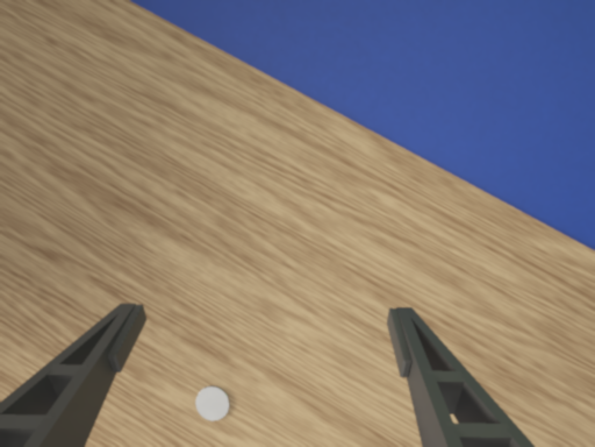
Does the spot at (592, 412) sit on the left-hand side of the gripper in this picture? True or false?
false
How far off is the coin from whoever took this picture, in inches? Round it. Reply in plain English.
Its depth is about 9in.
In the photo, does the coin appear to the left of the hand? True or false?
true
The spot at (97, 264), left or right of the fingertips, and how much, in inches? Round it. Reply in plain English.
Close to 4in to the left.
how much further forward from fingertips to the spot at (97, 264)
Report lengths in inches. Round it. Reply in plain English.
Roughly 4in.
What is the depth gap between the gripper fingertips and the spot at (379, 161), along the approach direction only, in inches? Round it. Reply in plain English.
That'd be 5in.
